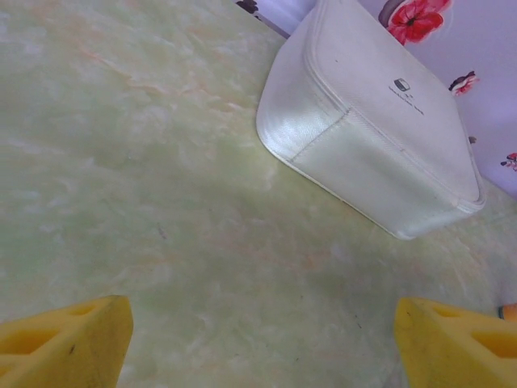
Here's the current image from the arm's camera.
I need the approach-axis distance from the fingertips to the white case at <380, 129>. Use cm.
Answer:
Roughly 20.4 centimeters
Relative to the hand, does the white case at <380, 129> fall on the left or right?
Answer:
Right
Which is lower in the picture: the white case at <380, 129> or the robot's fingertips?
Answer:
The robot's fingertips
